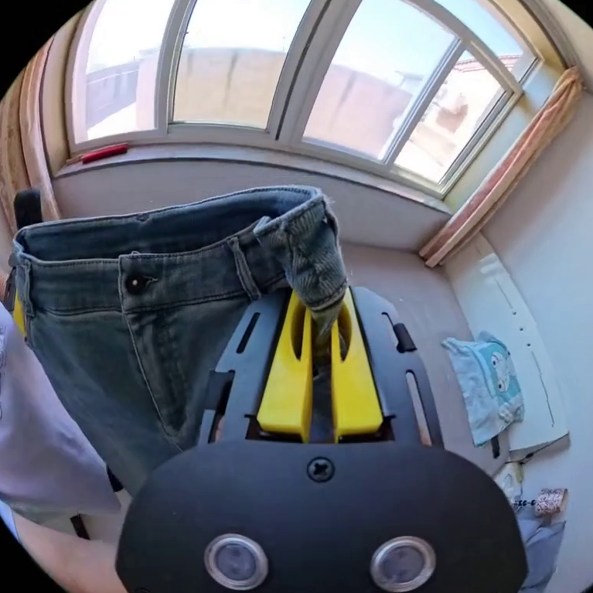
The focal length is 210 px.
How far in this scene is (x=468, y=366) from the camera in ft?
3.970

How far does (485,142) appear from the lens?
1.146 meters

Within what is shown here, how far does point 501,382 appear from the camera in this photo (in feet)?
3.484

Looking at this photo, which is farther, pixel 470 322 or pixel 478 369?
pixel 470 322

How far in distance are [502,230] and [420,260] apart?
869 mm

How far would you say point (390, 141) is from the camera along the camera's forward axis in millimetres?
1307

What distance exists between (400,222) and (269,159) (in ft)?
3.733

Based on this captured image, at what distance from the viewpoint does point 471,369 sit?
1.189 m

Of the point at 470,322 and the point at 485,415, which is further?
the point at 470,322

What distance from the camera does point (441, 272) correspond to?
188.5 cm

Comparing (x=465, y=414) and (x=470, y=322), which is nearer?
(x=465, y=414)

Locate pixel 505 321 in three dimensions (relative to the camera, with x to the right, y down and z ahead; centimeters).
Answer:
(175.8, 18.7, 126.0)

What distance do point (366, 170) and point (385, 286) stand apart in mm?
905

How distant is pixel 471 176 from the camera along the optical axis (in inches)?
54.04

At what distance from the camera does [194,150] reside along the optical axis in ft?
3.361

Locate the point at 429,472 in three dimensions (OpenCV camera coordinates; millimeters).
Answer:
(32, 45, 36)

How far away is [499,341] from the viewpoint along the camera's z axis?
126.5cm

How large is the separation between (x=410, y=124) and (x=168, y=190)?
1.684 meters

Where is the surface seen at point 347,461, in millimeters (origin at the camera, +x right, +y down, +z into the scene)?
(12, 41, 43)

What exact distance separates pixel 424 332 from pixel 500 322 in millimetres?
796

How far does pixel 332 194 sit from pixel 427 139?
1043 millimetres
